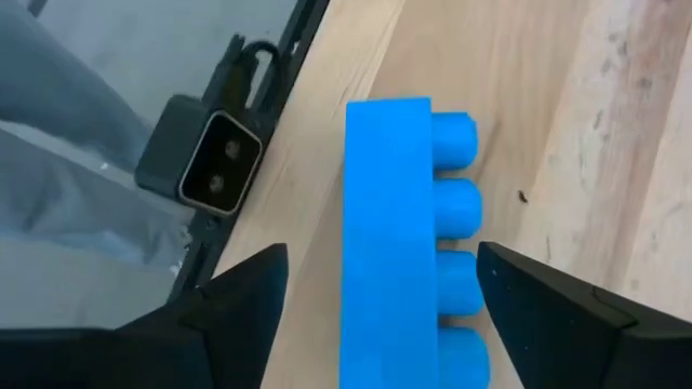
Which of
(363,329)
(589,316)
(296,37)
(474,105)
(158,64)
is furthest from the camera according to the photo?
(158,64)

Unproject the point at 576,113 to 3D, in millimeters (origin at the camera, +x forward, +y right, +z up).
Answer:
(168, 111, 41)

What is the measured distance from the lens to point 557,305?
0.233 feet

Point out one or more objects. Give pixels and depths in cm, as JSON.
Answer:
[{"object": "blue brick", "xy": [399, 238], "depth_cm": 13.5}]

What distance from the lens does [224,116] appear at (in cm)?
15.4

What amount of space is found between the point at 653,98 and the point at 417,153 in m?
0.121

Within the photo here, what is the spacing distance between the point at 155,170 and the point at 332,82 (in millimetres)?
103

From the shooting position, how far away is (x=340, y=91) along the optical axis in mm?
193

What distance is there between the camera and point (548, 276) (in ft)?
0.259

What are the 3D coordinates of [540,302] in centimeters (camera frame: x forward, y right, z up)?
(7.6, 4.2, -2.3)

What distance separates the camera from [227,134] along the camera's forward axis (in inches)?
6.22

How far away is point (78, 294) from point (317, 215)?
3.754 ft

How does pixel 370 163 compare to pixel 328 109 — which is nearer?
pixel 370 163

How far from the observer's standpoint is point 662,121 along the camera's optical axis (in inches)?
6.31

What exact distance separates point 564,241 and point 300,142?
13.8 cm

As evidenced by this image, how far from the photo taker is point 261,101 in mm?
194

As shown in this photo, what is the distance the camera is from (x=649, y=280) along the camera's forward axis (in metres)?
0.148

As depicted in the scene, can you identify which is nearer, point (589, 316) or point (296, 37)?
point (589, 316)
